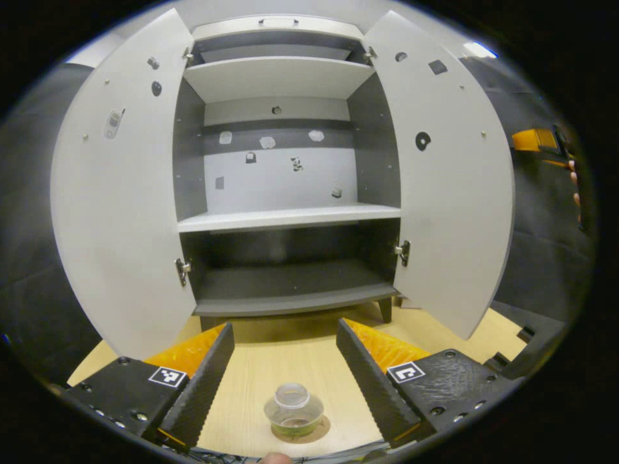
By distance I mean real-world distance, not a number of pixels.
Could you work out the distance between the spot at pixel <383, 165> and the spot at pixel <287, 127>?

12.5 inches

please estimate depth for the spot at pixel <383, 165>

18.0 inches

How far do you reckon the spot at pixel <366, 119> is from the spot at pixel <210, 222>?

19.9 inches

what depth is the spot at pixel <193, 295> at

13.5 inches

the depth at the spot at pixel <336, 247>?

24.3 inches

From the spot at pixel <296, 168>, how far is the spot at pixel <193, 295>?

18.9 inches

Of the spot at pixel <287, 127> and the spot at pixel <210, 222>, which lies nearer to the camera?

the spot at pixel <210, 222>

